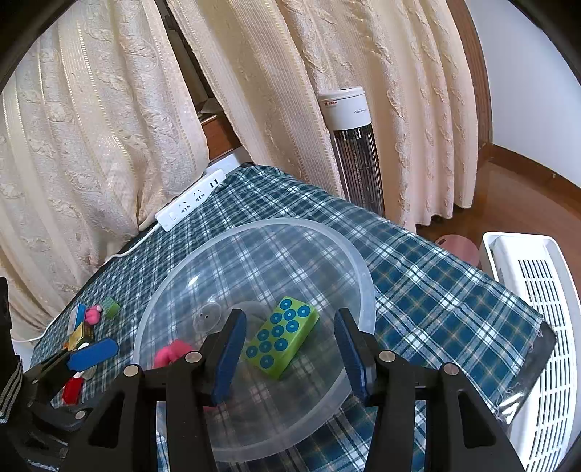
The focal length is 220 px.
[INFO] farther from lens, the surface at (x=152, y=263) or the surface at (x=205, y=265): the surface at (x=152, y=263)
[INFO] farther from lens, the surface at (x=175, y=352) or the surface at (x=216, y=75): the surface at (x=216, y=75)
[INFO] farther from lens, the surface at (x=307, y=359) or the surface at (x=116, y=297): the surface at (x=116, y=297)
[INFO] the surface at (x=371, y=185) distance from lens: 61.8cm
